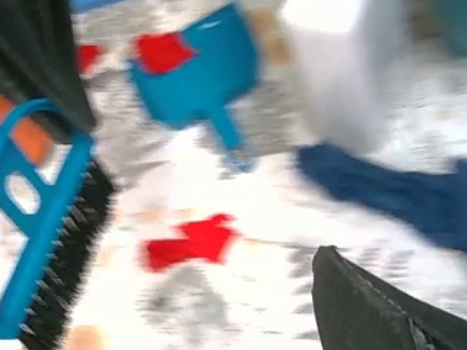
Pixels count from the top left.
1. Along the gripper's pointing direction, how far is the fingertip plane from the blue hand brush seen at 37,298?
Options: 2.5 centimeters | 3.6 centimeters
3.6 centimeters
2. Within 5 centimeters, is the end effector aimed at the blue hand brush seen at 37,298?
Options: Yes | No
No
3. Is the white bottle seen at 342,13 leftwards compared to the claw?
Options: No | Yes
No
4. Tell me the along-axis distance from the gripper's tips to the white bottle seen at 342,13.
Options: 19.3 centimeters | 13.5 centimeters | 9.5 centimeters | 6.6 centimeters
19.3 centimeters
